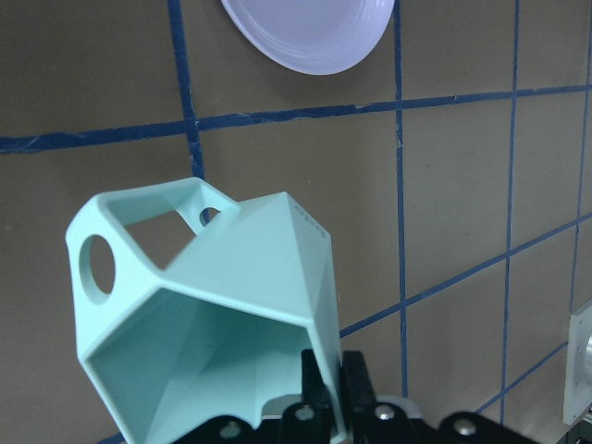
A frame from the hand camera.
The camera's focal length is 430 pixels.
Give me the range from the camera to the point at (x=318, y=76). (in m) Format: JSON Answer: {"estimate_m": 0.406}
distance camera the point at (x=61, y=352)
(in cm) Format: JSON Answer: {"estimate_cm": 31.4}
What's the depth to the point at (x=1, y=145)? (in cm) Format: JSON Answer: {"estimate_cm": 27.3}
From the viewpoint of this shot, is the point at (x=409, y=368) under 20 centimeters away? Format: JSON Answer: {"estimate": false}
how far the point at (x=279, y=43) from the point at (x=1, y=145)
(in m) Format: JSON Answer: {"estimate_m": 0.223}
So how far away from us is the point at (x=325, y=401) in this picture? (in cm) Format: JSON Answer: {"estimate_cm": 12.2}
